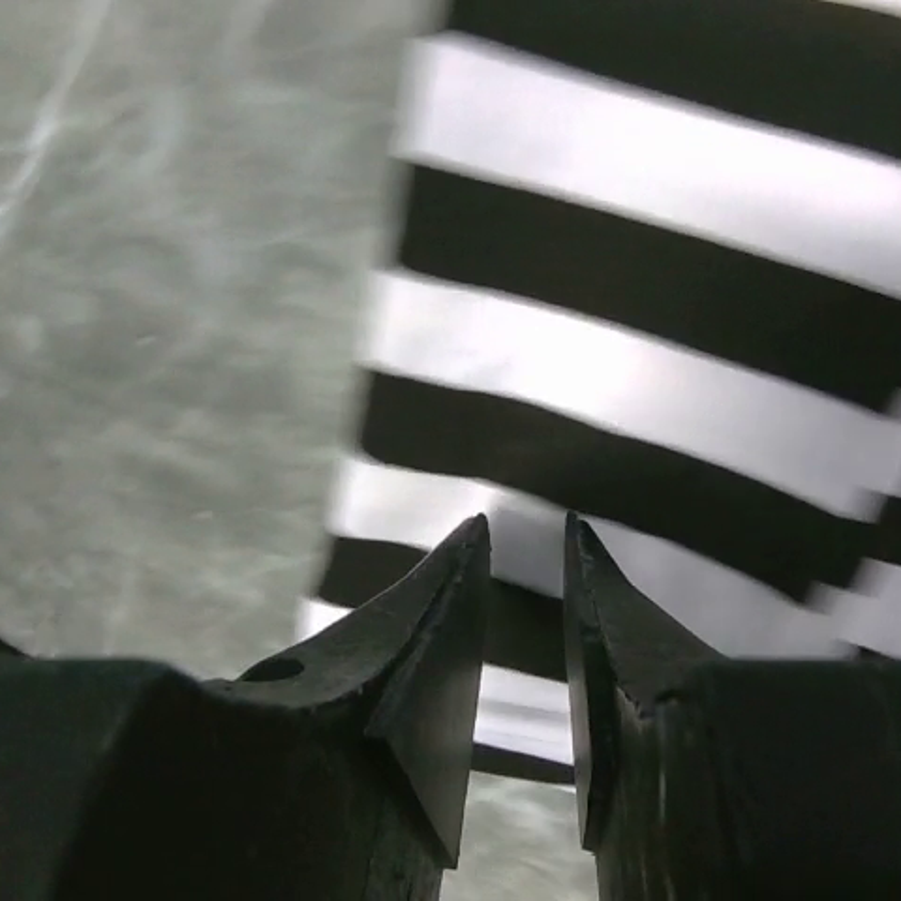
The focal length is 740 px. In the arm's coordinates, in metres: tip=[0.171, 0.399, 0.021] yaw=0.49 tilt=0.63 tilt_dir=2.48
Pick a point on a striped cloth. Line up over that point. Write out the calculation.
Striped cloth: at (753, 286)
Where the gripper would land: (538, 520)
Offset right in the image ≈ 0.042 m
Offset up in the image ≈ 0.050 m
Image right, in the arm's axes = (cos(yaw), sin(yaw)) = (cos(0.49), sin(0.49)) = (0.882, 0.471)
Image up, in the arm's axes = (-sin(yaw), cos(yaw)) = (-0.471, 0.882)
Move = offset right × image right + offset up × image up = 0.042 × (0.882, 0.471) + 0.050 × (-0.471, 0.882) = (0.013, 0.064) m
Target = tip + move = (0.171, 0.399) + (0.013, 0.064) = (0.184, 0.463) m
Length of the move = √(0.013² + 0.064²) = 0.065 m
Already lined up (within 0.02 m)? 0.065 ≥ 0.02, so no
